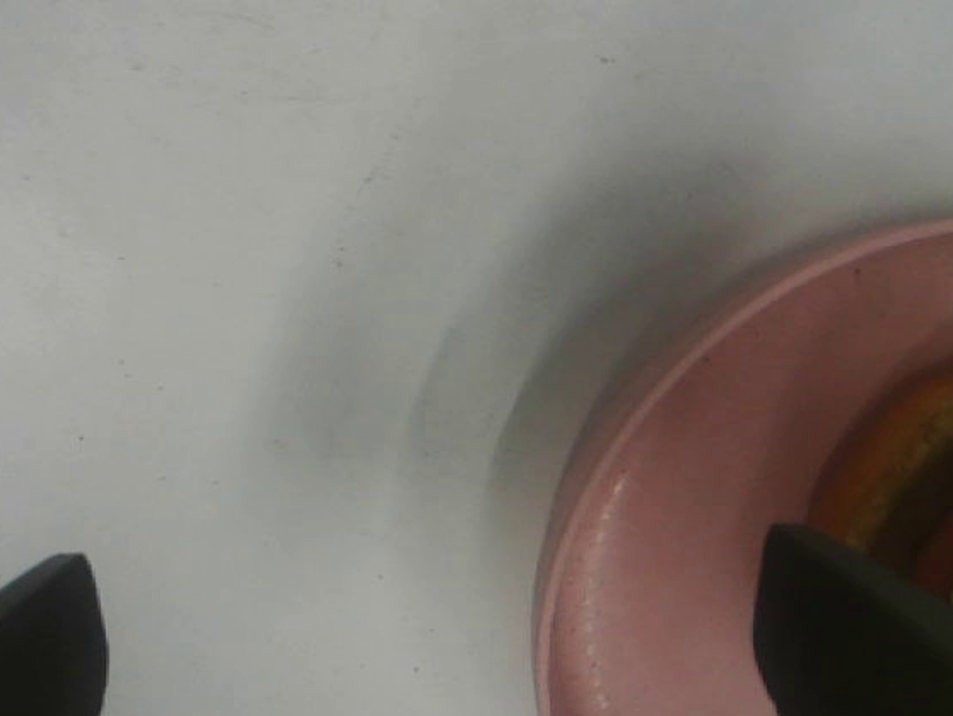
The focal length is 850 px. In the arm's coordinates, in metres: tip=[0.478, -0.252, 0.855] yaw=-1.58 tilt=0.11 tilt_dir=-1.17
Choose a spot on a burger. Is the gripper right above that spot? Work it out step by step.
Burger: pixel (904, 448)
Going straight down, the gripper lands at: (367, 383)
Offset right in the picture ~ 0.131 m
Offset up in the picture ~ -0.014 m
Picture right, in the arm's axes = (cos(yaw), sin(yaw)) = (cos(-1.58), sin(-1.58)) = (-0.009, -1.000)
Picture up, in the arm's axes = (-sin(yaw), cos(yaw)) = (1.000, -0.009)
Move = offset right * picture right + offset up * picture up = 0.131 * (-0.009, -1.000) + (-0.014) * (1.000, -0.009) = (-0.015, -0.131) m
Target = tip + move = (0.478, -0.252) + (-0.015, -0.131) = (0.463, -0.383) m
Length of the move = sqrt((-0.015)**2 + (-0.131)**2) = 0.132 m
Lined up (within 0.02 m)? 0.132 >= 0.02, so no
